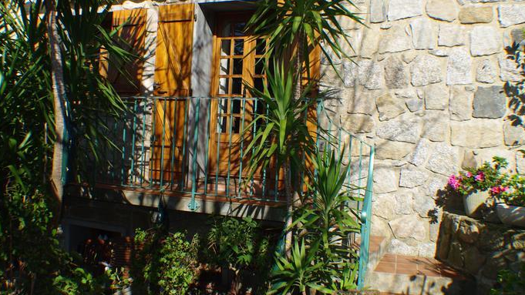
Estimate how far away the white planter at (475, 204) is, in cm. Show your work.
Endpoints: (462, 198), (488, 198)
Real span ≈ 23.9 cm
Apparent span = 488 - 462 = 26 px
Focal length ≈ 480 px
Depth = focal length * real span / apparent span = 480 * 23.9 / 26 = 441.2 cm
